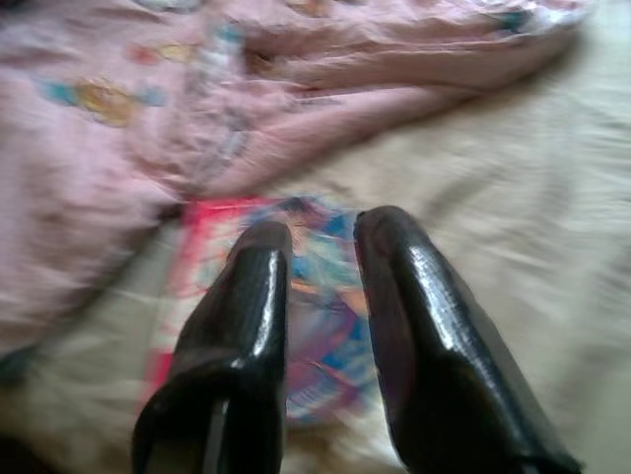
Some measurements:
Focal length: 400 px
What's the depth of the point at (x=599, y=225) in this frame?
28.6 centimetres
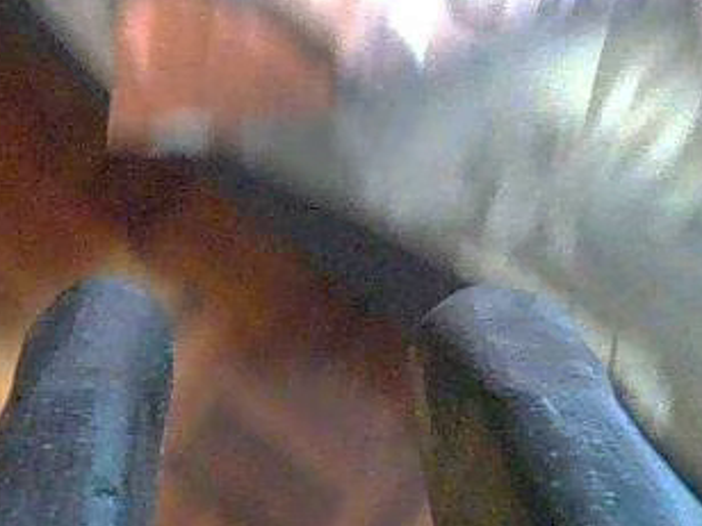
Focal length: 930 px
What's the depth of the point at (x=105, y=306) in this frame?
9.2 centimetres
